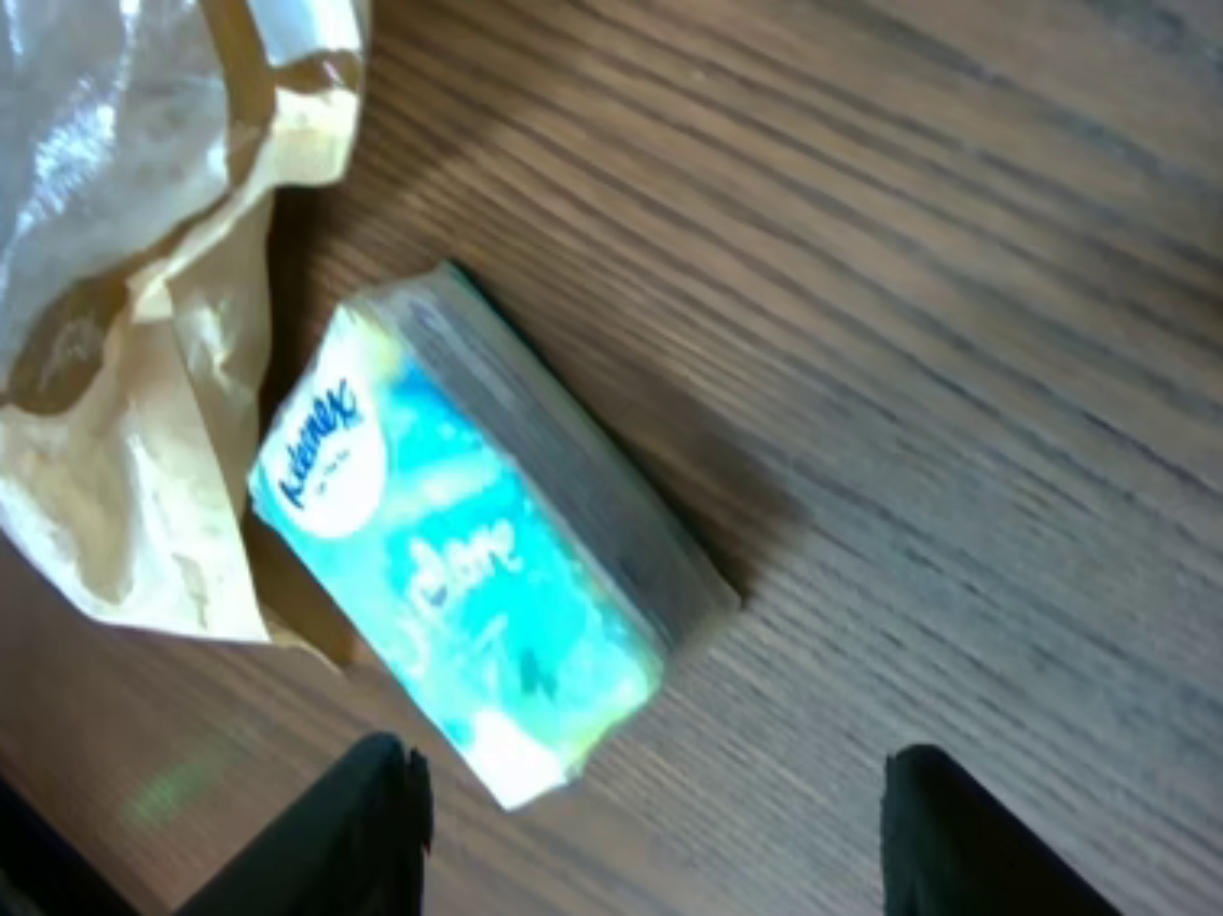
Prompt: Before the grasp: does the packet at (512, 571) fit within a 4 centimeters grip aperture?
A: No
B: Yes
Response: A

